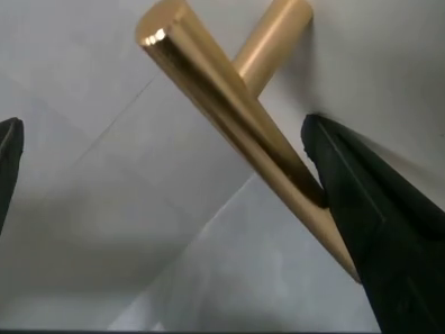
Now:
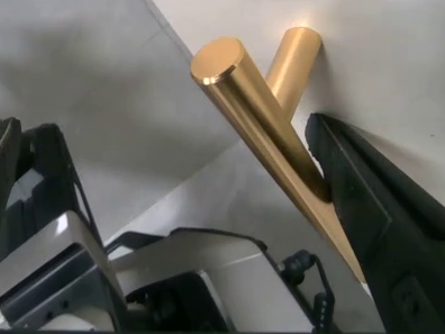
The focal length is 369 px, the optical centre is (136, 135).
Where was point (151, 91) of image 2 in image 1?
[93, 207]
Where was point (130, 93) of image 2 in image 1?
[72, 213]
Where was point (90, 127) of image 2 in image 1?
[34, 253]
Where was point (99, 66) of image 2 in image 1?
[33, 193]
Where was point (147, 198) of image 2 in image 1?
[111, 312]
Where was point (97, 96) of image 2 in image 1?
[36, 221]
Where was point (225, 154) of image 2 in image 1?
[186, 253]
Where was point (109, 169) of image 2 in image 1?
[63, 291]
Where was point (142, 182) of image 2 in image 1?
[102, 297]
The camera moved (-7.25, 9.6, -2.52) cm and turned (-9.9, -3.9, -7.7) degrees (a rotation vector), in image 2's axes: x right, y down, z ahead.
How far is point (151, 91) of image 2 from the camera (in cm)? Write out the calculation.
Same point in image 1: (93, 207)
Lens distortion: small
Without the rotation = (93, 207) rotated by (9.9, 3.9, 7.7) degrees = (114, 138)
Shift in y = 138 - 91 = 47 px
Pixels from centre = 138 - 135 = 3 px
Depth = (focal length * move down - pixels from centre * move ahead) / shift = (369 * 9.6 - 3 * (-2.52)) / 47 = (3542.4 - (-7.56)) / 47 = 3549.96 / 47 = 75.5 cm
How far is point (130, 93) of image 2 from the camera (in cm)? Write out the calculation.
Same point in image 1: (72, 213)
Lens distortion: small
Without the rotation = (72, 213) rotated by (9.9, 3.9, 7.7) degrees = (93, 141)
Shift in y = 141 - 93 = 48 px
Pixels from centre = 141 - 135 = 6 px
Depth = (focal length * move down - pixels from centre * move ahead) / shift = (369 * 9.6 - 6 * (-2.52)) / 48 = (3542.4 - (-15.12)) / 48 = 3557.52 / 48 = 74.1 cm
